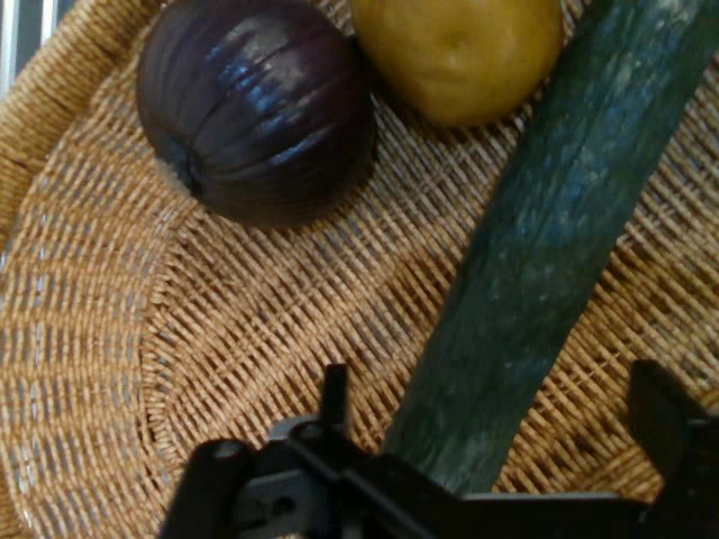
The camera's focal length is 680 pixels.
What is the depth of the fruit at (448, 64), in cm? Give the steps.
Physical span: about 5.4 cm
Opposite edges: (373, 64), (554, 64)
Span in the image = 554 - 373 = 181 px
Distance = focal length * physical span / span in the image = 680 * 5.4 / 181 = 20.3 cm
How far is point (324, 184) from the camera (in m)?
0.216
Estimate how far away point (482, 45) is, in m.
0.195
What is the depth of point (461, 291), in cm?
20.2
